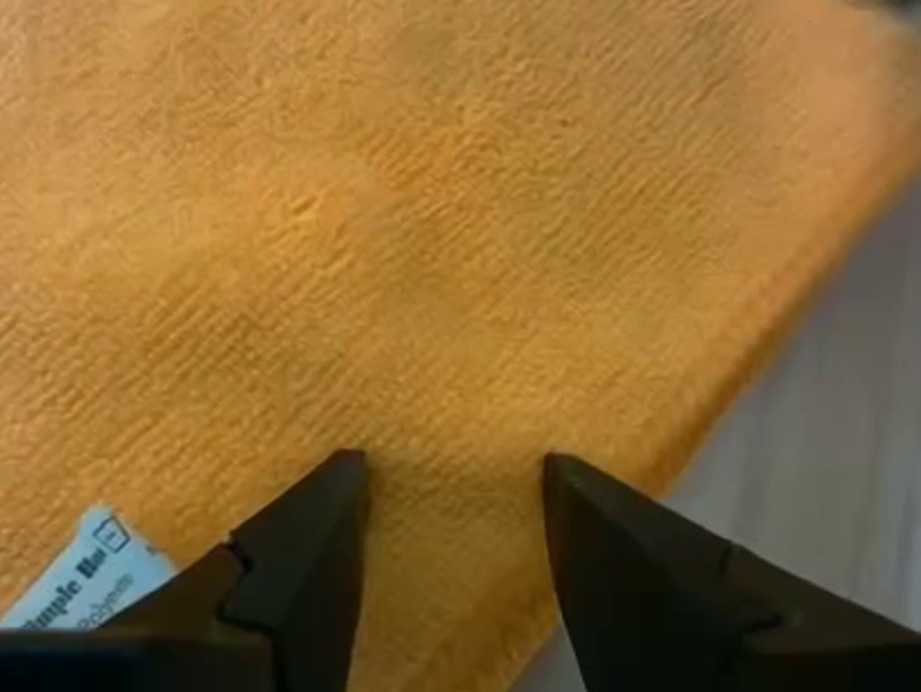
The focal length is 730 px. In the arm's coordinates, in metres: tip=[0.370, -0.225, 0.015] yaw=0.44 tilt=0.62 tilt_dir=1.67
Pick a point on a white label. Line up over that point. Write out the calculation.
White label: pixel (72, 597)
Where the gripper would land: (450, 484)
Offset right in the picture ≈ -0.054 m
Offset up in the picture ≈ -0.016 m
Picture right, in the arm's axes = (cos(yaw), sin(yaw)) = (cos(0.44), sin(0.44)) = (0.905, 0.426)
Picture up, in the arm's axes = (-sin(yaw), cos(yaw)) = (-0.426, 0.905)
Move = offset right × picture right + offset up × picture up = -0.054 × (0.905, 0.426) + (-0.016) × (-0.426, 0.905) = (-0.042, -0.037) m
Target = tip + move = (0.370, -0.225) + (-0.042, -0.037) = (0.328, -0.262) m
Length of the move = √((-0.042)² + (-0.037)²) = 0.056 m
Already lined up (within 0.02 m)? 0.056 ≥ 0.02, so no
